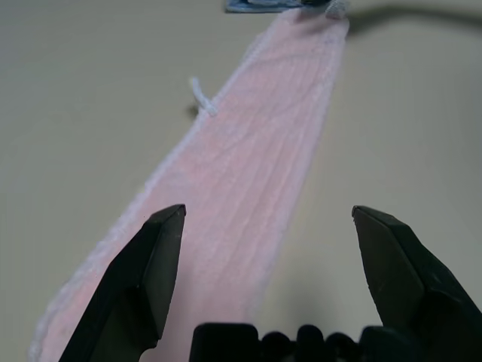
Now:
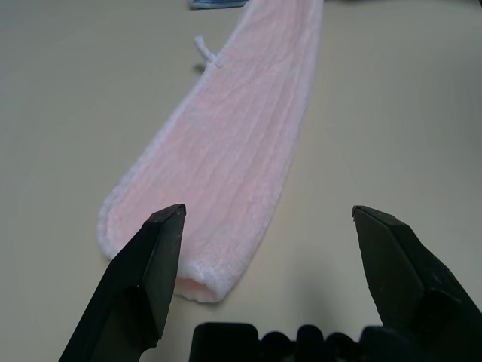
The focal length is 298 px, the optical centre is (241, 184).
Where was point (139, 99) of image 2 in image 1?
[122, 146]
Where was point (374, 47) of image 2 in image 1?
[391, 101]
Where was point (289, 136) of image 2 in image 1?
[279, 220]
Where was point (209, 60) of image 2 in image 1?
[202, 107]
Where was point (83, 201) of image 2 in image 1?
[37, 281]
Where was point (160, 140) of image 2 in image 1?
[132, 209]
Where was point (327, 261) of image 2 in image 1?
out of view
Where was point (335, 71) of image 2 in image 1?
[343, 129]
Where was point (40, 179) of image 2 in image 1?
out of view
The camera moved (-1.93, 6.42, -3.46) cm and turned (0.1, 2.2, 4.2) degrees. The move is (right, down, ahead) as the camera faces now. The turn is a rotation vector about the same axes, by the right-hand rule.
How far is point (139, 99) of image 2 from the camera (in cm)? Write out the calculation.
In image 1: (122, 146)
Lens distortion: small
Corrected for the turn = (122, 146) rotated by (-0.1, -2.2, -4.2) degrees = (106, 155)
Disparity in y = 155 - 99 = 56 px
Pixels from centre = 155 - 184 = -29 px
Depth = (focal length * move down - pixels from centre * move ahead) / disparity = (298 * 6.42 - (-29) * (-3.46)) / 56 = (1913.16 - 100.34) / 56 = 1812.82 / 56 = 32.4 cm
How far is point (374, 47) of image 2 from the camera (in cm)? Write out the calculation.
In image 1: (391, 101)
Lens distortion: small
Corrected for the turn = (391, 101) rotated by (-0.1, -2.2, -4.2) degrees = (371, 93)
Disparity in y = 93 - 47 = 46 px
Pixels from centre = 93 - 184 = -91 px
Depth = (focal length * move down - pixels from centre * move ahead) / disparity = (298 * 6.42 - (-91) * (-3.46)) / 46 = (1913.16 - 314.86) / 46 = 1598.3 / 46 = 34.7 cm
